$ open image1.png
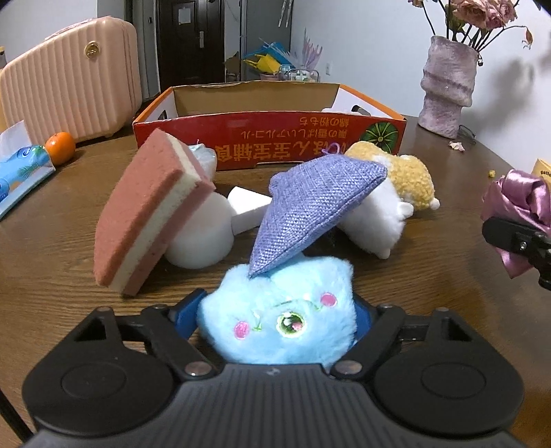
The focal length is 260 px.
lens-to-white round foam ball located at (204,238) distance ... 170 mm.
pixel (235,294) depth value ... 125 mm.
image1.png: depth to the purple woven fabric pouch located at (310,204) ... 138 mm.
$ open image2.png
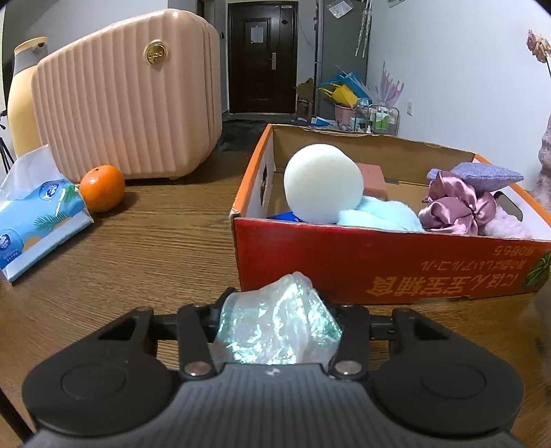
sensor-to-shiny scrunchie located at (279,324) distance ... 101 mm.
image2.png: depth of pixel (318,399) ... 48 mm.
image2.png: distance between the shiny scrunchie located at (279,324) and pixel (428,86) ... 1648 mm.
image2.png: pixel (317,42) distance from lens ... 2173 mm.
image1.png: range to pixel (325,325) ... 111 mm.
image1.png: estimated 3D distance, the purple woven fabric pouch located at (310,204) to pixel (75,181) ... 336 mm.
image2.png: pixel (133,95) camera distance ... 251 mm.
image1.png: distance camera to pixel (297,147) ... 283 mm.
